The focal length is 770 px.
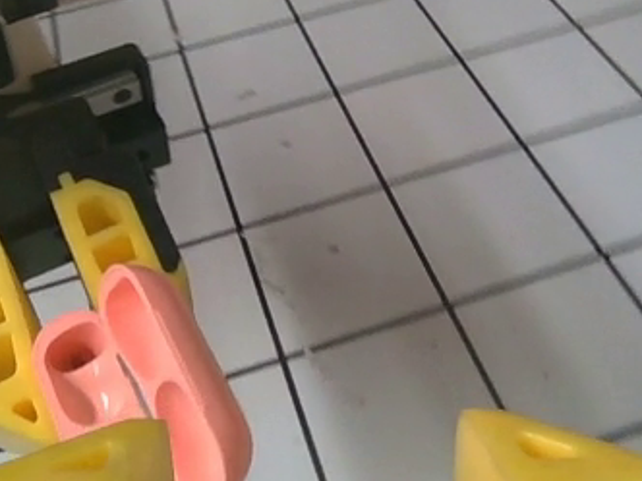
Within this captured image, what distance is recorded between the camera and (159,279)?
0.179 meters

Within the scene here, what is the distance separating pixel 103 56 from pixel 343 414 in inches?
9.93

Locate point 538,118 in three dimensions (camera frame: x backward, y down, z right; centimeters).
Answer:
(-53.6, -8.6, 15.2)

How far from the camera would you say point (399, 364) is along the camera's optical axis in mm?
429

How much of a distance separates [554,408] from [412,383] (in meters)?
0.073

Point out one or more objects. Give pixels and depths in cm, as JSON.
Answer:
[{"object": "case", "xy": [159, 377], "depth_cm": 17.2}]

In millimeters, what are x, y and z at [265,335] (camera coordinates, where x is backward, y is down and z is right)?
(-447, 54, -32)

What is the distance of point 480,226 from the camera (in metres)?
0.483

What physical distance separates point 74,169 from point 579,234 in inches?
13.79

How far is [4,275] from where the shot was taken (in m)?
0.190

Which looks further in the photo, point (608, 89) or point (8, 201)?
point (608, 89)

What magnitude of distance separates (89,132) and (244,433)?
0.096 metres

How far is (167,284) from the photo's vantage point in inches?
7.01

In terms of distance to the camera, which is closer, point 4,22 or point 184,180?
point 4,22

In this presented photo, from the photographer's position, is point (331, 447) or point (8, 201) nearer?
point (8, 201)

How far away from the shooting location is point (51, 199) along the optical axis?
0.219m

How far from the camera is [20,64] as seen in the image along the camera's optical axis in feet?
0.673

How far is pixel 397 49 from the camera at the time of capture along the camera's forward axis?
1.951 ft
